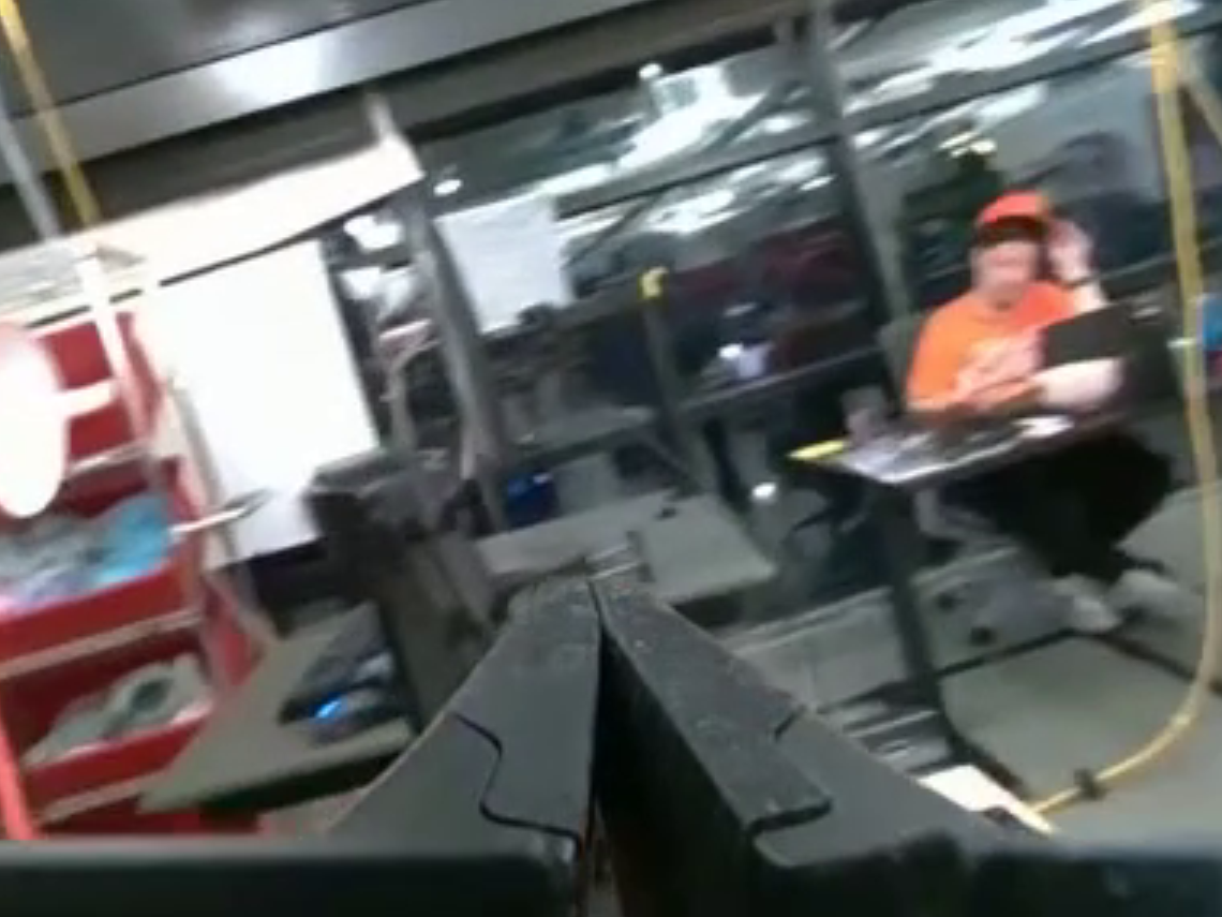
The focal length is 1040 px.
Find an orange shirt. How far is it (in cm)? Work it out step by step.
Location: (966, 326)
Opposite edges: (912, 373), (1049, 283)
Size in pixels = sqrt((1049 - 912)**2 + (373 - 283)**2) = 164 px
Real size ~ 47.0 cm
Distance = focal length * real size / size in pixels = 1040 * 47.0 / 164 = 298.0 cm
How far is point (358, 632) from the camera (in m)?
1.595
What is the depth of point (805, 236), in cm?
377.8
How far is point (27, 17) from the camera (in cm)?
351.9
